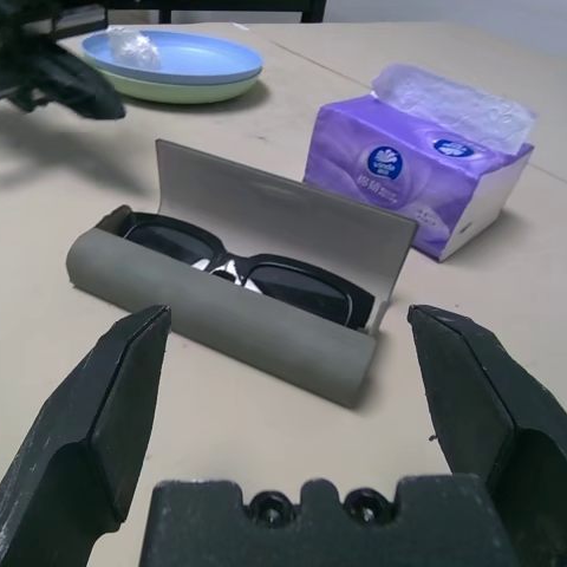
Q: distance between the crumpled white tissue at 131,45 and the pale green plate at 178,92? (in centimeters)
about 6.7 cm
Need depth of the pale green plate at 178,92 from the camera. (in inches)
about 17.1 in
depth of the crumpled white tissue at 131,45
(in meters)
about 0.441 m
